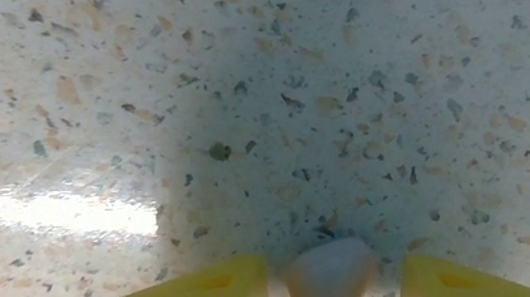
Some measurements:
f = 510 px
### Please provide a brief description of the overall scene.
The view looks closely onto a pale, speckled surface with scattered brown, orange and grey flecks, and a bright reflection appears at the left. Two yellow gripper parts enter from the bottom edge, with a blurred, whitish object between them. A shadow falls across the middle of the surface.

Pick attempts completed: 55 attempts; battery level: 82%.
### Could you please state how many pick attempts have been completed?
A total of 55 pick attempts have been completed.

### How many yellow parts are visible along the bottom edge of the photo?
Two yellow parts

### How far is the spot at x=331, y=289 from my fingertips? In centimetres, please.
0.4

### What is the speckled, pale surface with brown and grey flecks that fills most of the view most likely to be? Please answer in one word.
Terrazzo

